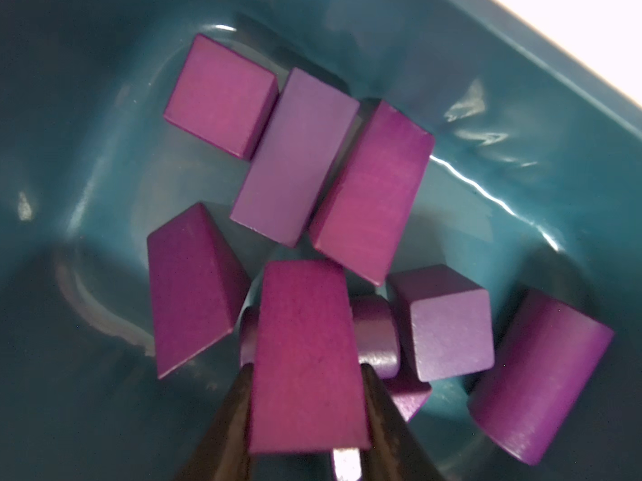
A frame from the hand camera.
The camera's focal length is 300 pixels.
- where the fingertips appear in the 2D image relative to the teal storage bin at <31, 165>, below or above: below
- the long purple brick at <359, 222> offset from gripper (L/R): 21 millimeters right
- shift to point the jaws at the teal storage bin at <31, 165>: 94 millimeters left, 54 millimeters up
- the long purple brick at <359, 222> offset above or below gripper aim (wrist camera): 31 millimeters up
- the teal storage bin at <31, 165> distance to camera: 104 millimeters
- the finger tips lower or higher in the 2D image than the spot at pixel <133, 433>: higher
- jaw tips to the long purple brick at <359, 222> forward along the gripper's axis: 40 millimeters
